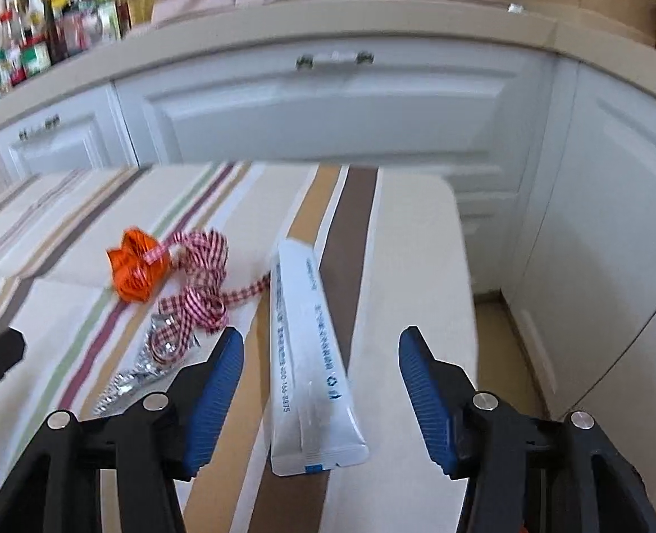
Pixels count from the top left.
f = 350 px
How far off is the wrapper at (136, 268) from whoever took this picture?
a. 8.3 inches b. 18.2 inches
a
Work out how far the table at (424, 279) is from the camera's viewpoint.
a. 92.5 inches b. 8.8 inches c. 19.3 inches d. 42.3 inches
b
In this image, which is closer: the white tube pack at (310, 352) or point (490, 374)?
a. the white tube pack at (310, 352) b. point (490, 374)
a
